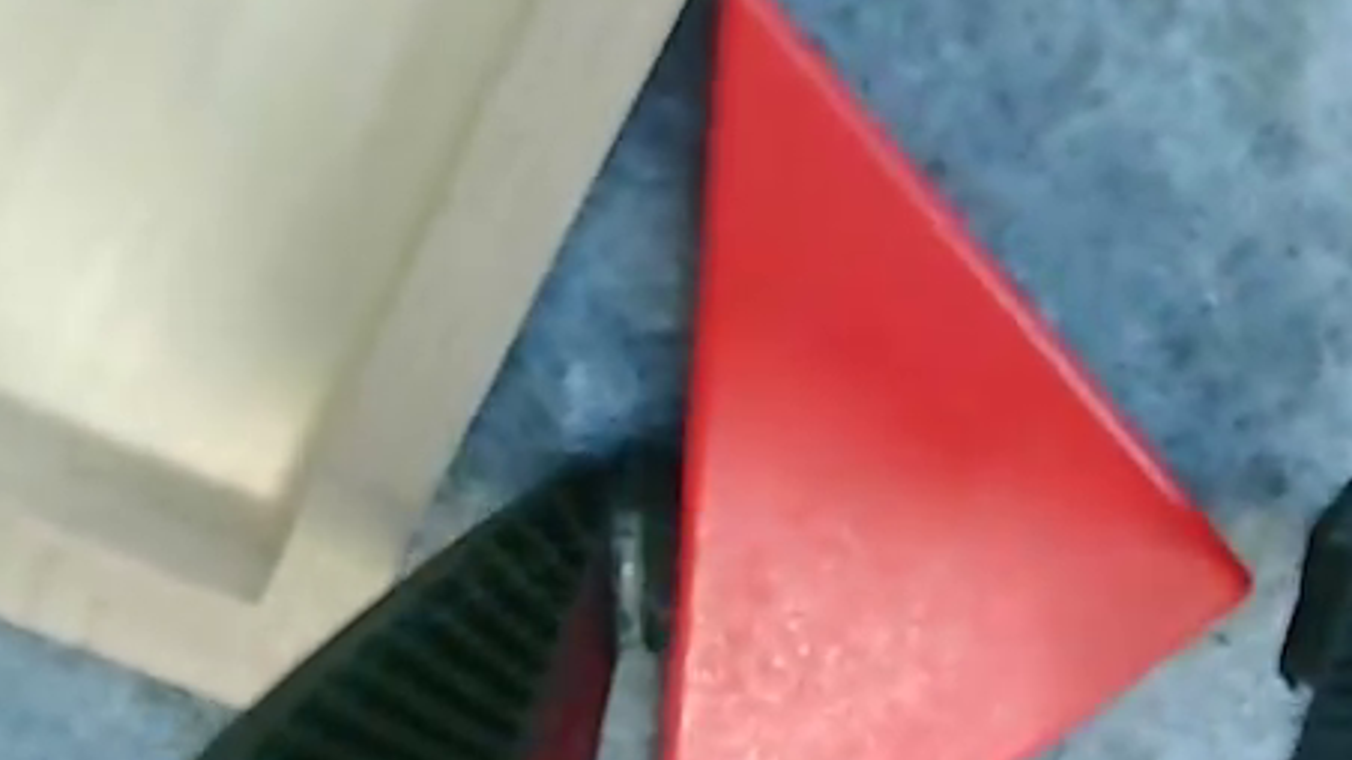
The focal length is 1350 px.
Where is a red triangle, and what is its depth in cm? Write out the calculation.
Pixel: (940, 555)
Opposite edges: (689, 453), (1176, 490)
Apparent size = √((1176 − 689)² + (490 − 453)²) = 488 px
Physical size ≈ 3.9 cm
Distance = focal length × physical size ÷ apparent size = 1350 × 3.9 ÷ 488 = 10.8 cm
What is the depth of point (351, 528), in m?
0.110
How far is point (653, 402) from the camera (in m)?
0.116
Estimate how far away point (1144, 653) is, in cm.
11.3
